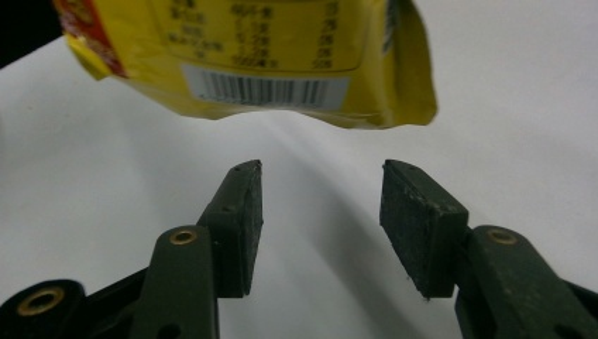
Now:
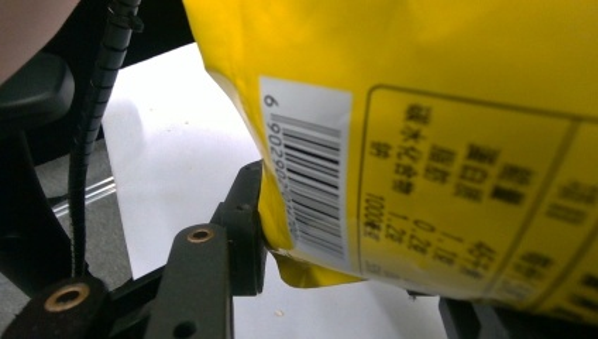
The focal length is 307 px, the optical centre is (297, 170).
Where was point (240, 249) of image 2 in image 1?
on the gripper
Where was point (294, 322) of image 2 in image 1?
hidden
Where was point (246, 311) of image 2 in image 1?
hidden
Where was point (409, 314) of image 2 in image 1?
[309, 287]
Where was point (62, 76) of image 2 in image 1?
out of view
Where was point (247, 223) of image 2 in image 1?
on the gripper
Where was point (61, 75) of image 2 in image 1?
out of view
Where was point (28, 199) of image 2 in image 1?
out of view
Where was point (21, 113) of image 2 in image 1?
out of view
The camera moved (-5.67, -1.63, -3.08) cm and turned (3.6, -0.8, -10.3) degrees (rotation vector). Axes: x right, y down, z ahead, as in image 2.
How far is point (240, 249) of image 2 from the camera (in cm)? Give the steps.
Same point in image 1: it moves with the camera, so can't triangulate
Depth ≈ 7.7 cm
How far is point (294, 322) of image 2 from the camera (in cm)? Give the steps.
Same point in image 1: hidden, so can't triangulate
Depth ≈ 15.1 cm
